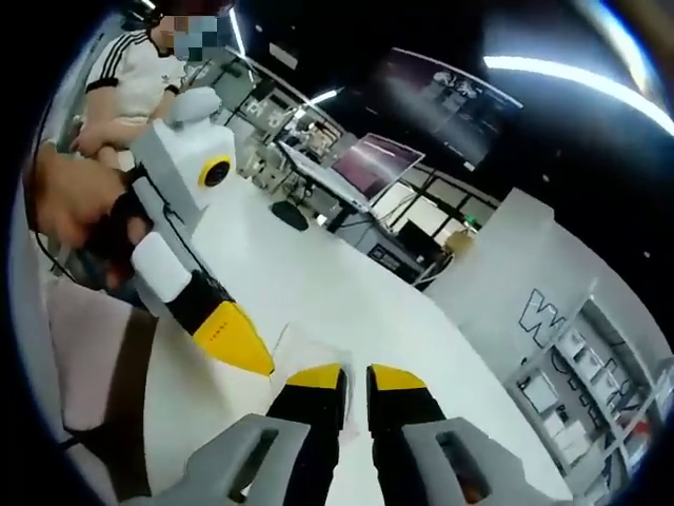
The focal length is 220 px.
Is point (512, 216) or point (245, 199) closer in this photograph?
point (245, 199)

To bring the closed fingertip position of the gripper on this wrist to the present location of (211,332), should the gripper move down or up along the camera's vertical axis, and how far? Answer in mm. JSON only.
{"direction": "up", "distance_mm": 21}

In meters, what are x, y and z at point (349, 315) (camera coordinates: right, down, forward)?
(-0.002, 0.086, 0.354)

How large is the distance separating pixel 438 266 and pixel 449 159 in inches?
91.53

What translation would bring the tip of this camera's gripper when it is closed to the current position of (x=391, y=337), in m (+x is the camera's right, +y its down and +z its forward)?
(0.066, 0.086, 0.270)

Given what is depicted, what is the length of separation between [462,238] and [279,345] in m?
2.733

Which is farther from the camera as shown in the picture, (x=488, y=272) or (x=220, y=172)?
(x=488, y=272)

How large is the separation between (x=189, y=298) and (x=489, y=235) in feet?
10.369

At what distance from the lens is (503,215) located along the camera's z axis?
2.466 metres

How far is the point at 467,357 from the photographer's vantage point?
2.259 ft

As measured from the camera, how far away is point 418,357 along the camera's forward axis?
404 mm

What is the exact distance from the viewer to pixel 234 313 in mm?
97

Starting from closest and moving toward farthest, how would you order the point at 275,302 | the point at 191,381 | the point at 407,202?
1. the point at 191,381
2. the point at 275,302
3. the point at 407,202

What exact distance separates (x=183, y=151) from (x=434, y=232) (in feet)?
13.745

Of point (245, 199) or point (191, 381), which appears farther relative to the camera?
point (245, 199)

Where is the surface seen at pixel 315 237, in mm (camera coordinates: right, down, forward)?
(-89, -63, 559)

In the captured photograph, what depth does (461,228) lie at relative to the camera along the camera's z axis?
3557mm

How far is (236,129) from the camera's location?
2598mm

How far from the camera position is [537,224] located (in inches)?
83.14

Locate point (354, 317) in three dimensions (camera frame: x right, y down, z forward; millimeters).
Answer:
(7, 92, 362)

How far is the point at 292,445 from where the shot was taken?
0.043 m

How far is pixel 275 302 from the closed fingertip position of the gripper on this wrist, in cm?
15.7

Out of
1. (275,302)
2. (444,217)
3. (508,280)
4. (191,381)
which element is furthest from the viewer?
(444,217)

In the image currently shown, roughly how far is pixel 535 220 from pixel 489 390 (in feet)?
8.918

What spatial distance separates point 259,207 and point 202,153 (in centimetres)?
36.5

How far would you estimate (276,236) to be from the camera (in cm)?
39.4

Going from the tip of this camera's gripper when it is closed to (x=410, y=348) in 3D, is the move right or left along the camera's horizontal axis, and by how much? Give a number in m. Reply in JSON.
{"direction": "right", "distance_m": 0.110}
